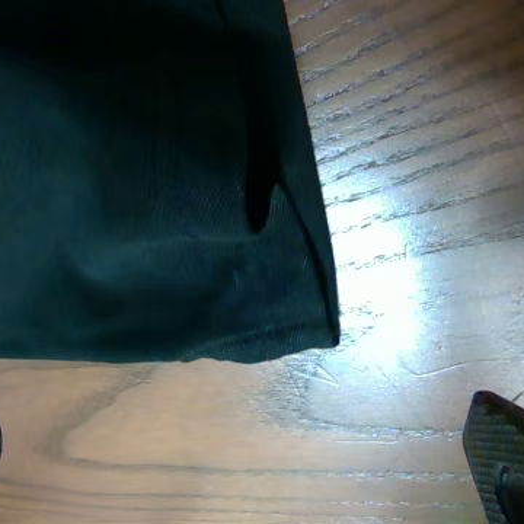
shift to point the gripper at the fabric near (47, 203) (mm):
58 to the left and 25 up
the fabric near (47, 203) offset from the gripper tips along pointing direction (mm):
72
